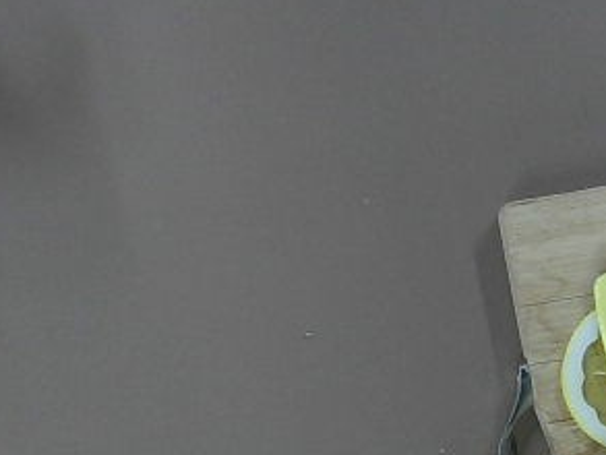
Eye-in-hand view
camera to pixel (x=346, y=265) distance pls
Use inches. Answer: It's roughly 15.3 in from the lens.
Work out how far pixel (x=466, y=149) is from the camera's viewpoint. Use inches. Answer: Around 15.3 in.
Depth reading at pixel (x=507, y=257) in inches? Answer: The camera is 14.5 in from pixel (x=507, y=257).
